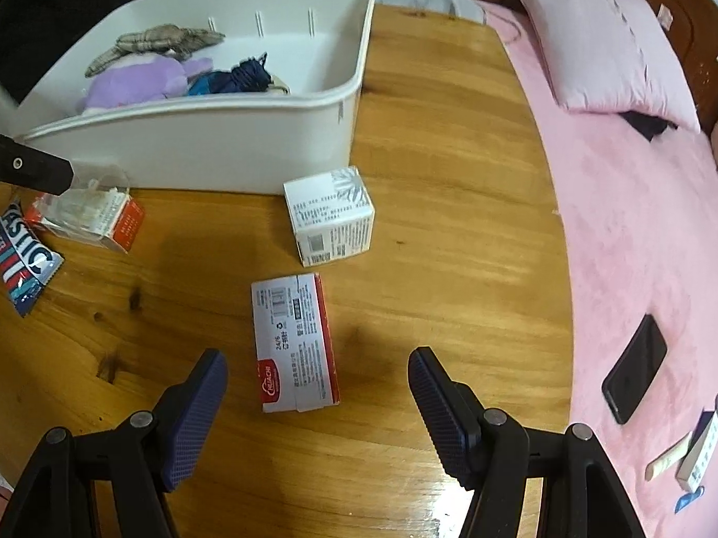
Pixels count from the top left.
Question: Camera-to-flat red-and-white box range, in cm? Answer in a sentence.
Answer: I'd say 15 cm.

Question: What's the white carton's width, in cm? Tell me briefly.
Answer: roughly 4 cm

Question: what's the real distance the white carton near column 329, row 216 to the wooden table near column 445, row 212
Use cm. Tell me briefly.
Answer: Close to 8 cm.

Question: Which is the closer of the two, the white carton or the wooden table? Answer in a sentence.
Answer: The white carton is closer to the camera.

